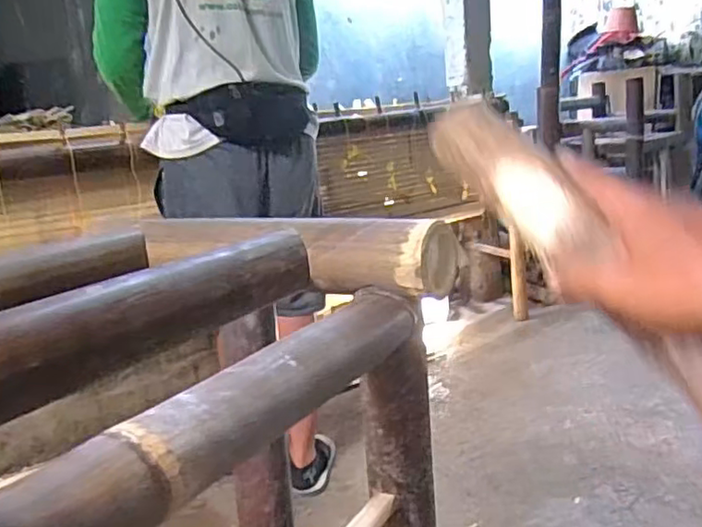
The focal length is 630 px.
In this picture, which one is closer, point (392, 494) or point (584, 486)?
point (392, 494)

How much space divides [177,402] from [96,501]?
0.249 feet

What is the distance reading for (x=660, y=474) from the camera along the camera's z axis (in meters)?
1.486

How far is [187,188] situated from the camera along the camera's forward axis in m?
1.394

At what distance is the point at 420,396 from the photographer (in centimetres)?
59.8

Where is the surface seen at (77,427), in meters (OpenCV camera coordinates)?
(-0.171, 0.102, 0.401)

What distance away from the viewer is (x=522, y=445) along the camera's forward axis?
5.532 ft

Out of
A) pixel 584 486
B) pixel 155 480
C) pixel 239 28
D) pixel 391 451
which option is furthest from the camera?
pixel 584 486

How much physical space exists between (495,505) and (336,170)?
1103 mm

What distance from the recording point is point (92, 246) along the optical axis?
0.630m

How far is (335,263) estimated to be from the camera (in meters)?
0.567

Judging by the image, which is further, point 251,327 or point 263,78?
point 263,78

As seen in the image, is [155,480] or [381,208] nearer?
[155,480]

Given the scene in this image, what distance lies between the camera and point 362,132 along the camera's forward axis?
201.8cm

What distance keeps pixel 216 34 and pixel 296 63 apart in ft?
0.730

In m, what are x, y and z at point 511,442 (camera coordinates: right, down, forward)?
(0.442, 0.492, 1.716)

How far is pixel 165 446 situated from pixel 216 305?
0.173m

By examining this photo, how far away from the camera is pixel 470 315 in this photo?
268.7 cm

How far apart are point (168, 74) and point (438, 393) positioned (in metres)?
1.313

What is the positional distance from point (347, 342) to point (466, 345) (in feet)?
6.209

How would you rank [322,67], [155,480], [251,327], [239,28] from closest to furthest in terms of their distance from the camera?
[155,480] < [251,327] < [239,28] < [322,67]

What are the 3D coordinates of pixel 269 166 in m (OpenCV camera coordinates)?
(-0.178, -0.210, 1.382)

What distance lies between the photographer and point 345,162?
2037 mm
